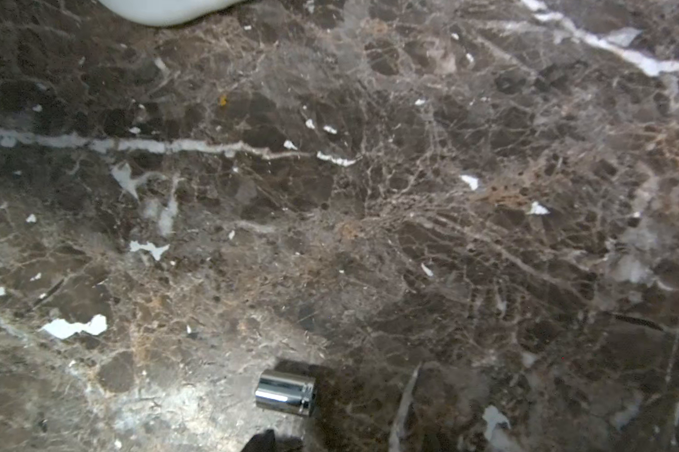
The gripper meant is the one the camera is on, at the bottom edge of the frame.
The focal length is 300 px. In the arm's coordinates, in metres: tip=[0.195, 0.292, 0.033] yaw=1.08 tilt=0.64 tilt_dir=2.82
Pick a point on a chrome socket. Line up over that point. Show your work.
Chrome socket: pixel (286, 393)
Where the gripper would land: (353, 421)
Error right in the image ≈ -0.023 m
Error up in the image ≈ 0.011 m
Image right, in the arm's axes = (cos(yaw), sin(yaw)) = (cos(1.08), sin(1.08)) = (0.471, 0.882)
Image up, in the arm's axes = (-sin(yaw), cos(yaw)) = (-0.882, 0.471)
Move = error right · image right + error up · image up = -0.023 · (0.471, 0.882) + 0.011 · (-0.882, 0.471) = (-0.021, -0.015) m
Goal = tip + move = (0.195, 0.292) + (-0.021, -0.015) = (0.174, 0.277) m
Distance to move = √((-0.021)² + (-0.015)²) = 0.026 m
Lined up to begin with (within 0.02 m)? 0.026 ≥ 0.02, so no
